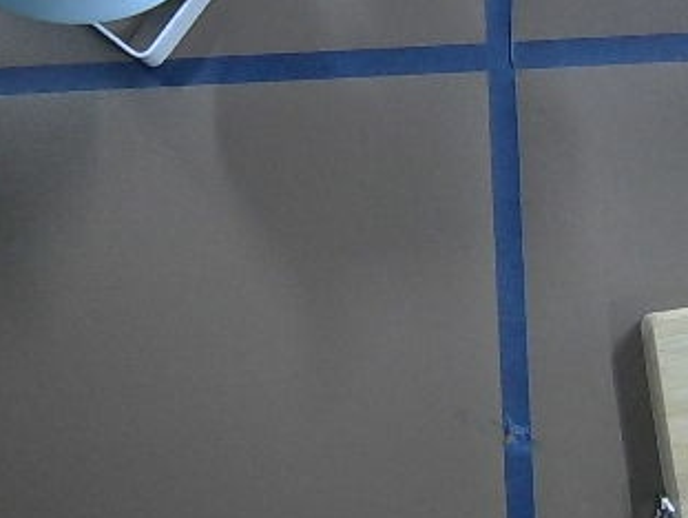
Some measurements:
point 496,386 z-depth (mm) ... 357
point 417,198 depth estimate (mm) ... 365
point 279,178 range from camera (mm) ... 370
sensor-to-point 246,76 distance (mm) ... 374
